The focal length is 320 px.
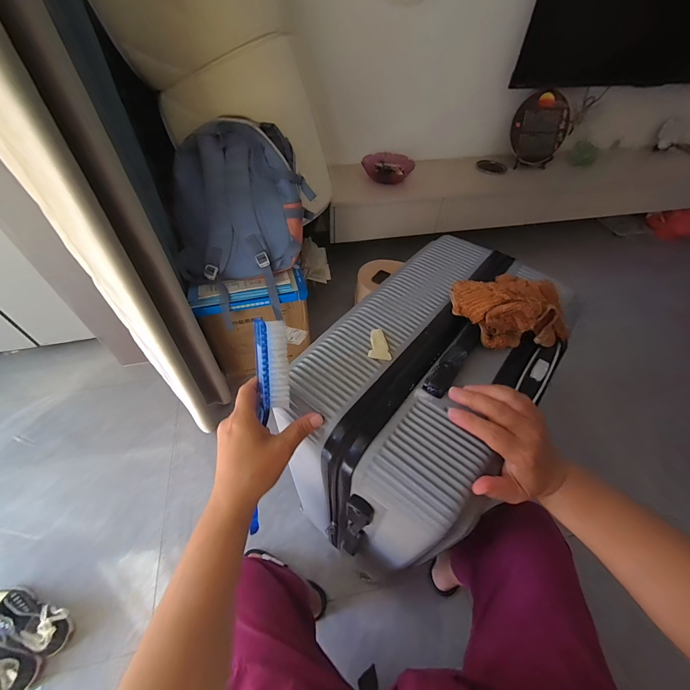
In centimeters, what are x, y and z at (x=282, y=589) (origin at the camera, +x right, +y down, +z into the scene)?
(-9.9, 38.6, 51.0)

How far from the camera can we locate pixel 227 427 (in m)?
0.309

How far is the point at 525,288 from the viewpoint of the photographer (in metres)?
0.416

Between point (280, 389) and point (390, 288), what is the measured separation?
25.2cm

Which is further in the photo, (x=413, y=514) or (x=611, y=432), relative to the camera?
(x=611, y=432)

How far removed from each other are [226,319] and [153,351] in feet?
0.659

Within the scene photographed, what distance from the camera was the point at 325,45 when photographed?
123.0 centimetres

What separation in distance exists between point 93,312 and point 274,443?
1.058 m

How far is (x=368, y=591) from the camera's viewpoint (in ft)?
2.861

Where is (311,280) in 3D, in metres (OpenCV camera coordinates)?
(-0.138, -0.263, 1.313)

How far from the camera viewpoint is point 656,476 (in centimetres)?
130.0

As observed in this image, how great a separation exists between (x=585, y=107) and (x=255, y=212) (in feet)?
5.215

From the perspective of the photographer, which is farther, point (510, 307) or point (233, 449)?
point (510, 307)

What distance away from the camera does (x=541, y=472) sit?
31.6cm

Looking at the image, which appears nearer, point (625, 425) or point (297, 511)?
point (297, 511)

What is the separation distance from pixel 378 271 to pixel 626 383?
1194 millimetres

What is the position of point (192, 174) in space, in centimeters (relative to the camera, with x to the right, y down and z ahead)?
(-40.4, -45.3, 85.5)

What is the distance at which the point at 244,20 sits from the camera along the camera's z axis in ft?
2.930

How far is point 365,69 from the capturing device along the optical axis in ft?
4.263

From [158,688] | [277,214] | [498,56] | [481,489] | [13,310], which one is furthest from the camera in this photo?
[498,56]

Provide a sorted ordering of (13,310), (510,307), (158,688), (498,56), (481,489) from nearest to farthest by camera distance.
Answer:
(158,688) → (481,489) → (510,307) → (13,310) → (498,56)

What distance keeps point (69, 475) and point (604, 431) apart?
2132mm

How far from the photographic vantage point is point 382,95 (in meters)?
1.370
